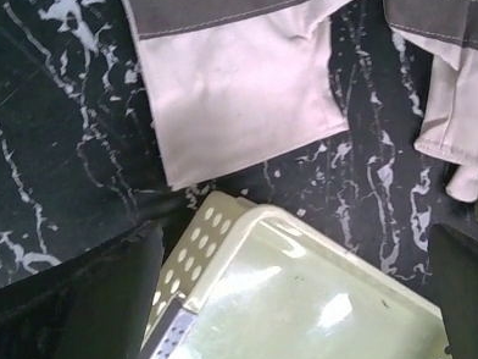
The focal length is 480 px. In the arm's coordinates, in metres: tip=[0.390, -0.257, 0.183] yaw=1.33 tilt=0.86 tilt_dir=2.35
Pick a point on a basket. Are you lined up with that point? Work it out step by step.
Basket: pixel (288, 352)
Going straight down, the gripper lands at: (153, 164)
Gap right in the image ≈ 0.094 m
Gap up in the image ≈ -0.151 m
Image right, in the arm's axes = (cos(yaw), sin(yaw)) = (cos(1.33), sin(1.33)) = (0.238, 0.971)
Image up, in the arm's axes = (-sin(yaw), cos(yaw)) = (-0.971, 0.238)
Move = gap right * image right + gap up * image up = 0.094 * (0.238, 0.971) + (-0.151) * (-0.971, 0.238) = (0.169, 0.055) m
Goal = tip + move = (0.390, -0.257) + (0.169, 0.055) = (0.559, -0.202) m
Distance to move = sqrt(0.169^2 + 0.055^2) = 0.178 m
Lined up (within 0.02 m)? 0.178 >= 0.02, so no
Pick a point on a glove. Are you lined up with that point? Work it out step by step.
Glove: pixel (231, 3)
Going straight down, the gripper lands at: (153, 164)
Gap right in the image ≈ 0.044 m
Gap up in the image ≈ 0.095 m
Image right, in the arm's axes = (cos(yaw), sin(yaw)) = (cos(1.33), sin(1.33)) = (0.238, 0.971)
Image up, in the arm's axes = (-sin(yaw), cos(yaw)) = (-0.971, 0.238)
Move = gap right * image right + gap up * image up = 0.044 * (0.238, 0.971) + 0.095 * (-0.971, 0.238) = (-0.082, 0.065) m
Goal = tip + move = (0.390, -0.257) + (-0.082, 0.065) = (0.308, -0.192) m
Distance to move = sqrt((-0.082)^2 + 0.065^2) = 0.105 m
Lined up (within 0.02 m)? 0.105 >= 0.02, so no
